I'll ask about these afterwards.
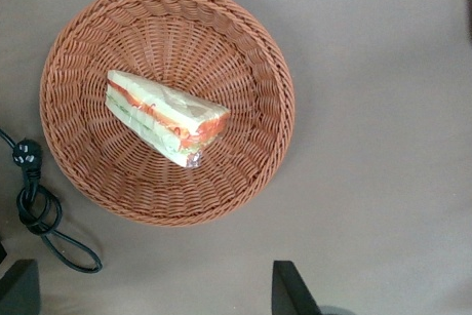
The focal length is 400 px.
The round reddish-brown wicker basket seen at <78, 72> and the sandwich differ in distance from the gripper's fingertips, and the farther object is the round reddish-brown wicker basket.
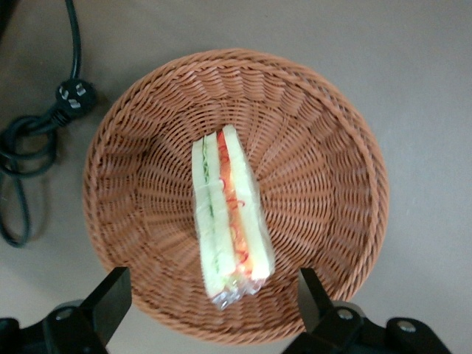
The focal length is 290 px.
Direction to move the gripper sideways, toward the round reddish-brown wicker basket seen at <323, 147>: right.
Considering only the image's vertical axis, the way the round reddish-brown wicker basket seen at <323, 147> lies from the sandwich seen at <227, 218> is up.
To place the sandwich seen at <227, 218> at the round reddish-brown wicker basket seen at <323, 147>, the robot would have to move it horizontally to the right in the image.
